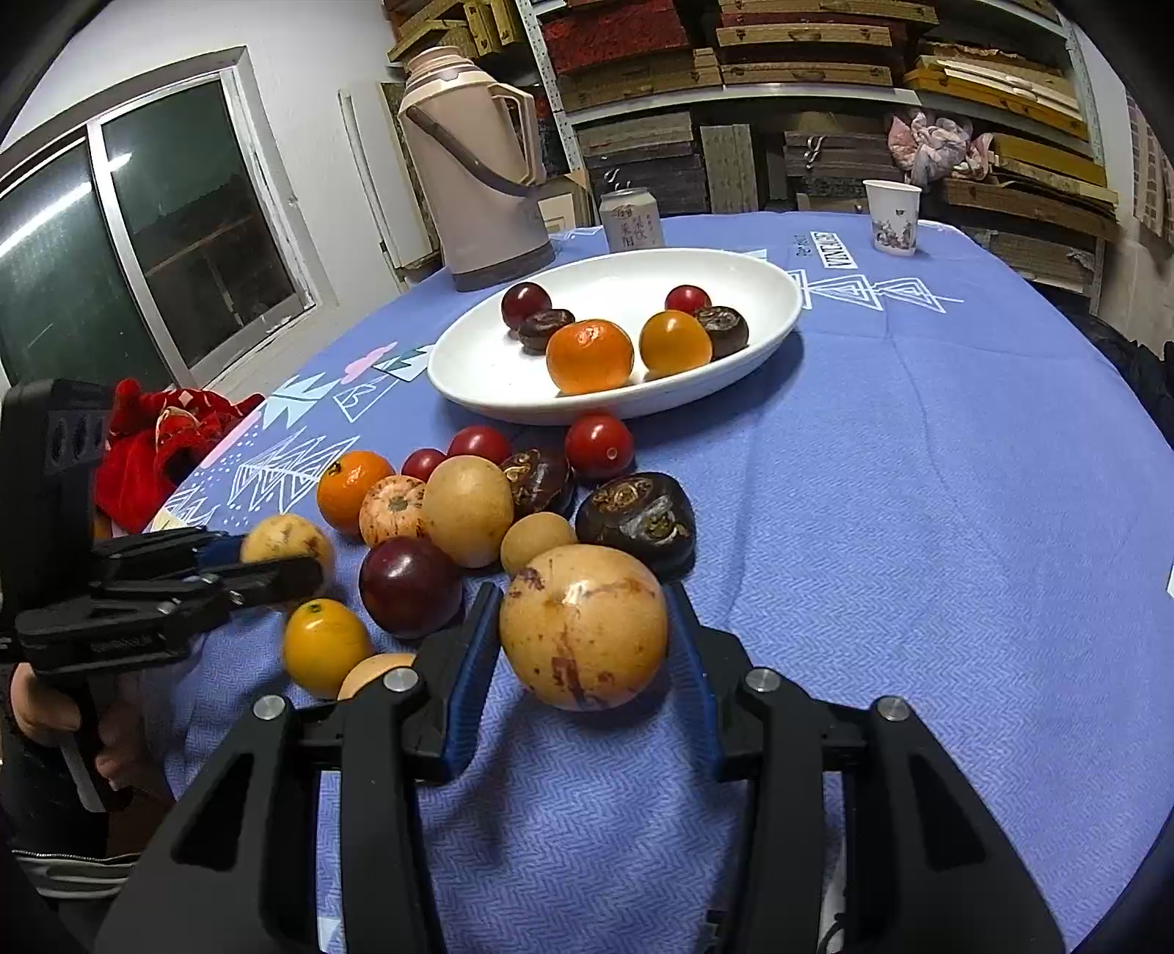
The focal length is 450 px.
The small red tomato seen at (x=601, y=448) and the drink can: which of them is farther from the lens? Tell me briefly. The drink can, I'd say.
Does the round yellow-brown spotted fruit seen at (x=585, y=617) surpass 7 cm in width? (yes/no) no
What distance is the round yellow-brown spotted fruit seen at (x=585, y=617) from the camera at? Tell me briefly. I'd estimate 9.6 cm.
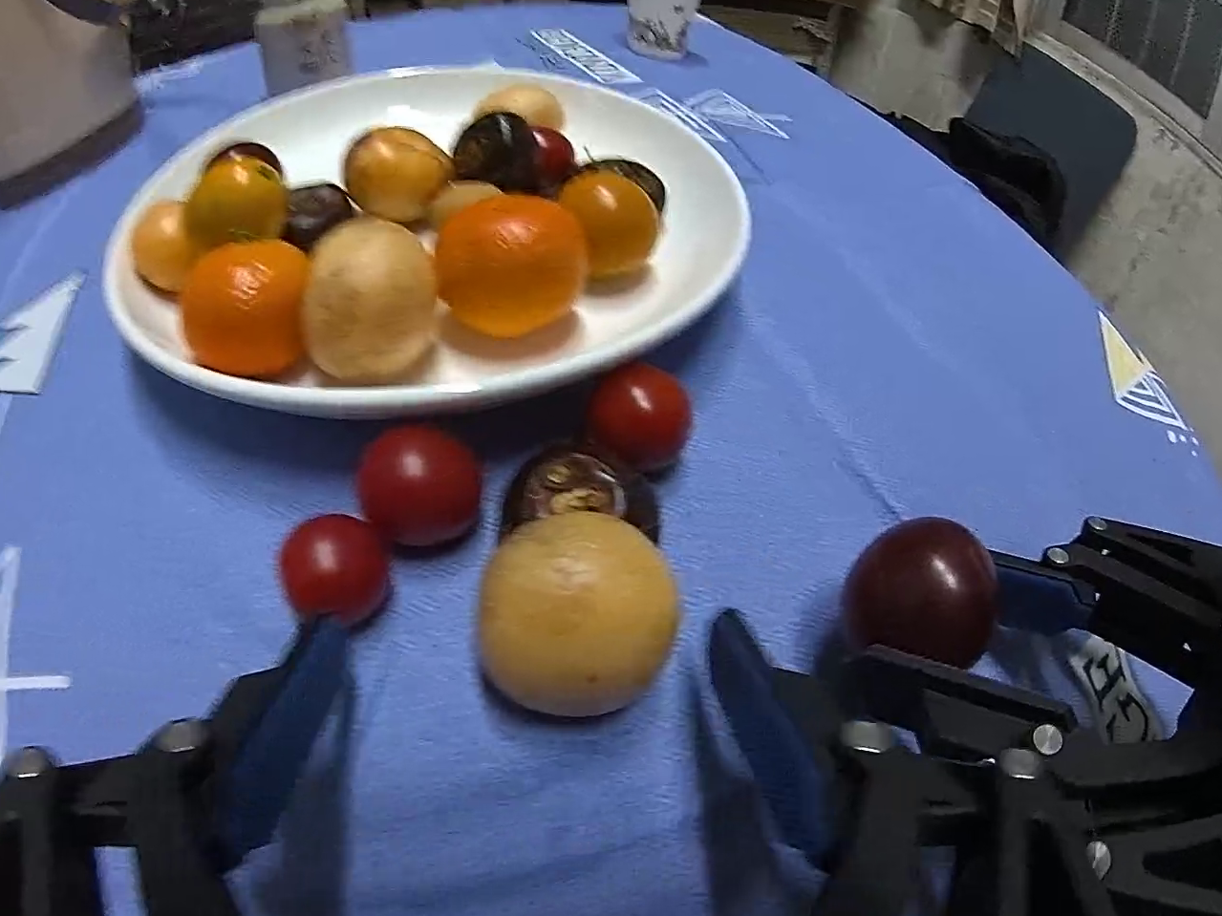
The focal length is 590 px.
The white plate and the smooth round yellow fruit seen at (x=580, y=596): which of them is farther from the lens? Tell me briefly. The white plate, I'd say.
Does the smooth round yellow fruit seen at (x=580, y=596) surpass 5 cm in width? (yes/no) no
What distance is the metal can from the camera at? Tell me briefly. I'd estimate 28.2 cm.
